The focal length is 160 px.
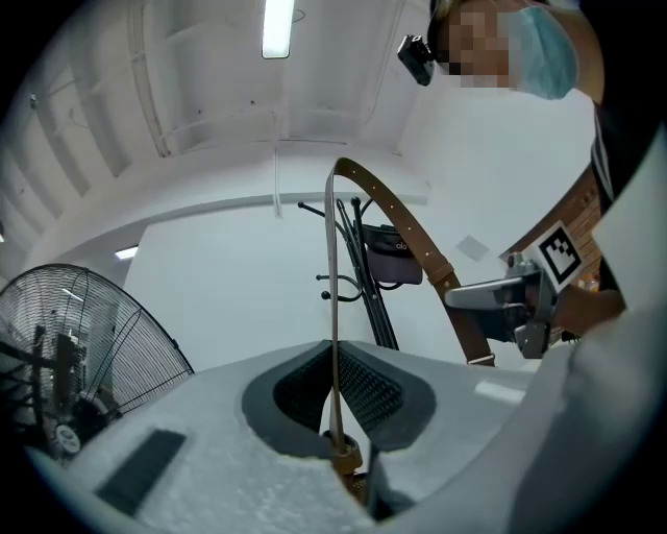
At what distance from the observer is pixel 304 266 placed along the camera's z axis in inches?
30.16

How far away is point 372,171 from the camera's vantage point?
1.33 metres

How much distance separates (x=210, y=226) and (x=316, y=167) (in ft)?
3.10

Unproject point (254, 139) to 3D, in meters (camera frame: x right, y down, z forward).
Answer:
(-0.880, -1.408, 1.369)

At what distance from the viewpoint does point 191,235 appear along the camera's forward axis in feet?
2.50

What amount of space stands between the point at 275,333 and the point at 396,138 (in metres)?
2.40

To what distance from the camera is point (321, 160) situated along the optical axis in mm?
1298

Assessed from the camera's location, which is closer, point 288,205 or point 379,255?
point 379,255

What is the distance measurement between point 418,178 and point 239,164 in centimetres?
177.2

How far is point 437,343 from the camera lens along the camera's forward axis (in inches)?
25.36

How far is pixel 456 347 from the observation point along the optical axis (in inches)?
25.19

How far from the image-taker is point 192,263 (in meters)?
0.68

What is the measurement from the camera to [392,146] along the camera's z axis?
170.2 cm

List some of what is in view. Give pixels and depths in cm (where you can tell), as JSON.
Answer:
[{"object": "strap", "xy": [331, 272]}, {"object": "rack", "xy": [368, 274], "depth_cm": 40.7}]

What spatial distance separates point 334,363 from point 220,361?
0.67 metres

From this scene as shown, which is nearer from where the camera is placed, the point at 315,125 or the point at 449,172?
the point at 449,172

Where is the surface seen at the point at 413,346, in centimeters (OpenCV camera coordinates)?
(36.1, 37.1, 62.6)

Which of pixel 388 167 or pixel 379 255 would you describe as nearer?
pixel 379 255
